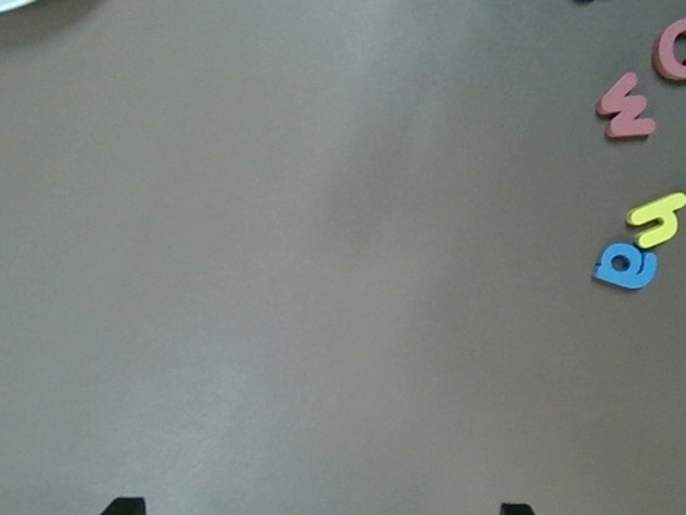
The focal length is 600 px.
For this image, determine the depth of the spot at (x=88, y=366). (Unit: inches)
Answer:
14.2 in from the camera.
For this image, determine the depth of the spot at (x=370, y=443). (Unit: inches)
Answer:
14.2 in from the camera.
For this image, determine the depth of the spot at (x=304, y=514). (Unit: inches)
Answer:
14.3 in from the camera.
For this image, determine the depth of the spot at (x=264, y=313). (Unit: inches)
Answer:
14.0 in from the camera.
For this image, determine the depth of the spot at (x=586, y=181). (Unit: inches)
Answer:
13.7 in from the camera.
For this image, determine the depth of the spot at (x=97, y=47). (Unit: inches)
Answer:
13.7 in from the camera.
